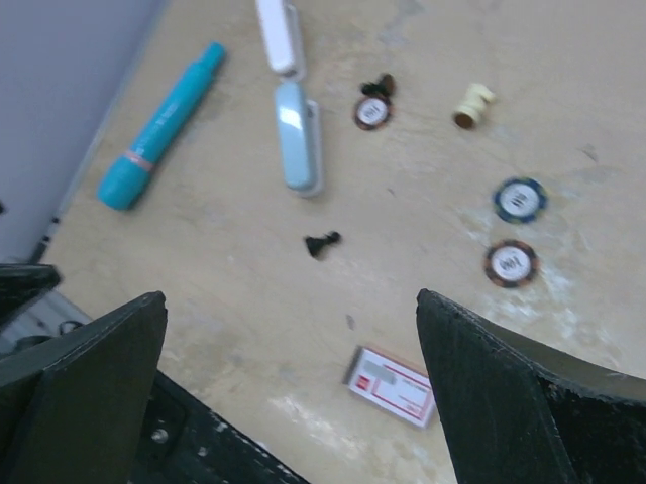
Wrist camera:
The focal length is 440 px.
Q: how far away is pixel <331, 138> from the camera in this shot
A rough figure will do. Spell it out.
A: four hundred fifty-one millimetres
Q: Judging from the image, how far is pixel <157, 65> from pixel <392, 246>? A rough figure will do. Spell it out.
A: four hundred seventeen millimetres
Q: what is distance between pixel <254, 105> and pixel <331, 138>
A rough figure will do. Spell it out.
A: one hundred eleven millimetres
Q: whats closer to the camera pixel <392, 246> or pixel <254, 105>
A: pixel <392, 246>
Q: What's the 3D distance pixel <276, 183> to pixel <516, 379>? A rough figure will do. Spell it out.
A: three hundred ninety-four millimetres
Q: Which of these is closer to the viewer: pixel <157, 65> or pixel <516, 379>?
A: pixel <516, 379>
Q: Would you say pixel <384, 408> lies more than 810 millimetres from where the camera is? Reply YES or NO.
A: NO
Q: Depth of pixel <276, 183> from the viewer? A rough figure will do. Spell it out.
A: four hundred sixty-two millimetres
